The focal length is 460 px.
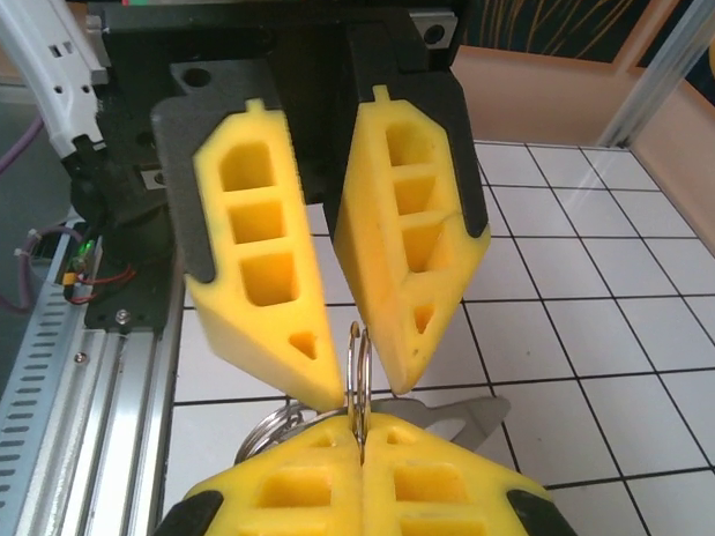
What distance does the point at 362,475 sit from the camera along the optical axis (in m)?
0.067

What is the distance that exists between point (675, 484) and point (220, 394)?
0.425 m

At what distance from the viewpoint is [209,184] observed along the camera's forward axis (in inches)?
3.52

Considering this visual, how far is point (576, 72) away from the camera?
2.427 ft

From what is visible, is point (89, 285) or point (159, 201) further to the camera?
point (89, 285)

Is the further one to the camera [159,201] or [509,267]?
[509,267]

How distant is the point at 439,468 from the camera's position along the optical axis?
2.76 inches

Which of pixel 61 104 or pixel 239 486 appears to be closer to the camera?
pixel 239 486

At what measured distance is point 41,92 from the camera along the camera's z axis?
1.111 ft

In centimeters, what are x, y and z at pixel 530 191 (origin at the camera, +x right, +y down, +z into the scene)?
(25.2, -11.2, 66.6)

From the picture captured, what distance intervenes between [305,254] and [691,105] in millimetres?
866

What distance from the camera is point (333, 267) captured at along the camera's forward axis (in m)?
0.514

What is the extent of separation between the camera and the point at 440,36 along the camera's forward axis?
0.131 meters

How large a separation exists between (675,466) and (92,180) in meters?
0.578

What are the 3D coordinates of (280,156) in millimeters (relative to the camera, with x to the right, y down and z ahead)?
(-16, -23, 94)

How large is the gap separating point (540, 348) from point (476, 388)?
97 mm

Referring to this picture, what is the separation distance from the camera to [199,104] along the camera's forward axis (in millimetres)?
94
